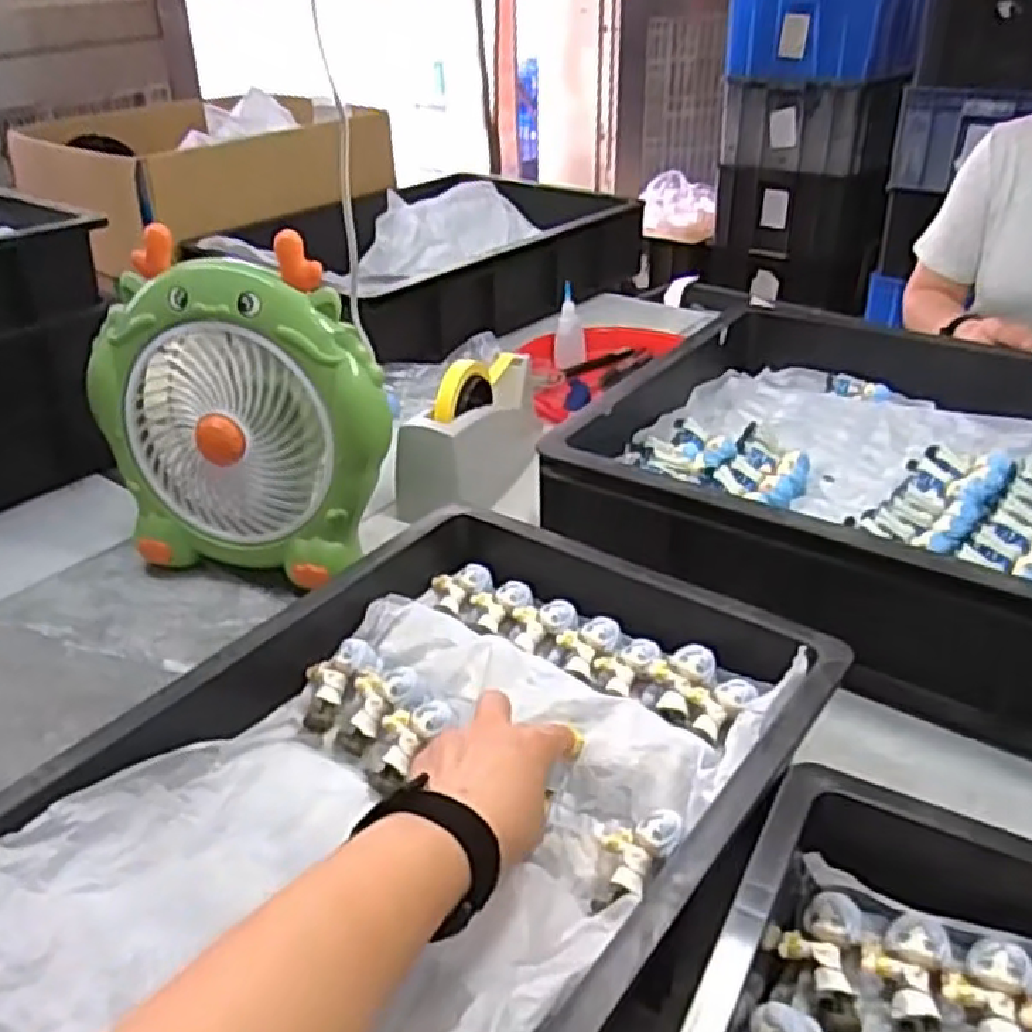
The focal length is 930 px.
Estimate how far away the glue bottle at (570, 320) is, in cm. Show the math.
Opposite edges: (564, 283), (571, 367)
Actual size ≈ 10.9 cm
Size in the image = √((571 − 564)² + (367 − 283)²) = 84 px
Distance = focal length × actual size / size in the image = 930 × 10.9 / 84 = 120.7 cm
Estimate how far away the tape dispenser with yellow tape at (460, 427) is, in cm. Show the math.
Opposite edges: (468, 358), (468, 507)
Actual size ≈ 14.8 cm
Size in the image = 507 − 358 = 149 px
Distance = focal length × actual size / size in the image = 930 × 14.8 / 149 = 92.4 cm
